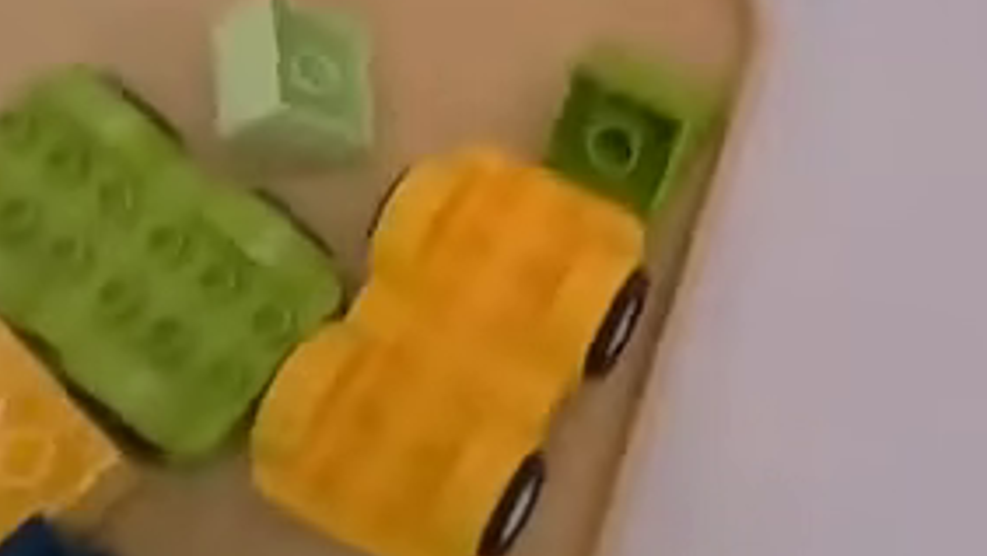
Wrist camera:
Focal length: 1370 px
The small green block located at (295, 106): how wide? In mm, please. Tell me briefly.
In reality, the small green block located at (295, 106) is 38 mm wide.
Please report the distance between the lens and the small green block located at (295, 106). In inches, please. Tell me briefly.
The distance from the camera to the small green block located at (295, 106) is 12.6 in.
